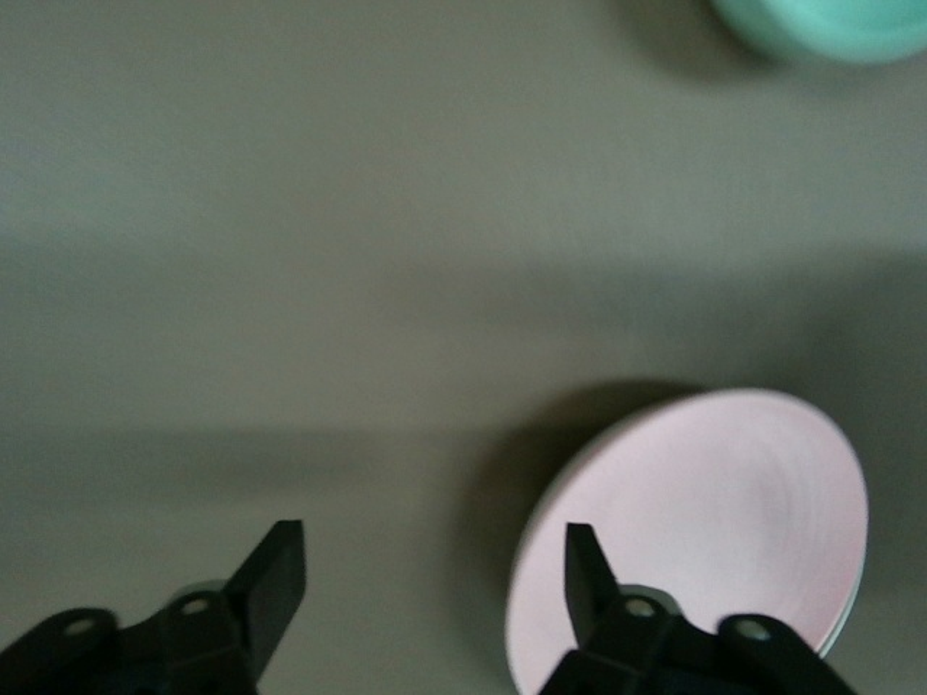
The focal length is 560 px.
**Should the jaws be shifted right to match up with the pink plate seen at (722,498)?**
yes

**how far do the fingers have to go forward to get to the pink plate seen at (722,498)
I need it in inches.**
4

